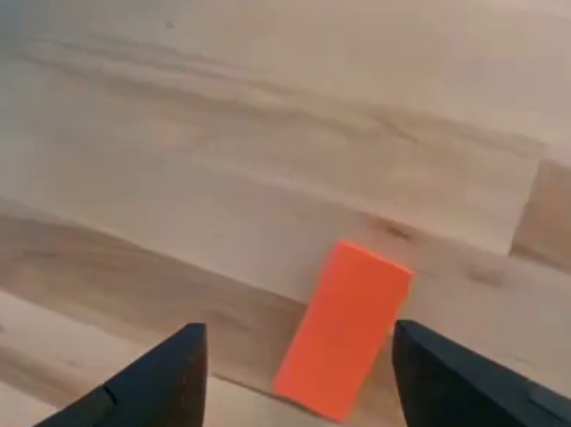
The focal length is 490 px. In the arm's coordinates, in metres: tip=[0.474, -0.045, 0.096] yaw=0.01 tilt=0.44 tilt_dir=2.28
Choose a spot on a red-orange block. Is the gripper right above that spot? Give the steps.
Red-orange block: pixel (364, 284)
Where the gripper would land: (344, 305)
Gap right in the picture ≈ 0.007 m
Gap up in the picture ≈ 0.008 m
Picture right, in the arm's axes = (cos(yaw), sin(yaw)) = (cos(0.01), sin(0.01)) = (1.000, 0.010)
Picture up, in the arm's axes = (-sin(yaw), cos(yaw)) = (-0.010, 1.000)
Move = gap right × picture right + gap up × picture up = 0.007 × (1.000, 0.010) + 0.008 × (-0.010, 1.000) = (0.007, 0.008) m
Target = tip + move = (0.474, -0.045) + (0.007, 0.008) = (0.481, -0.037) m
Distance to move = √(0.007² + 0.008²) = 0.011 m
Lined up (within 0.02 m)? 0.011 < 0.02, so yes
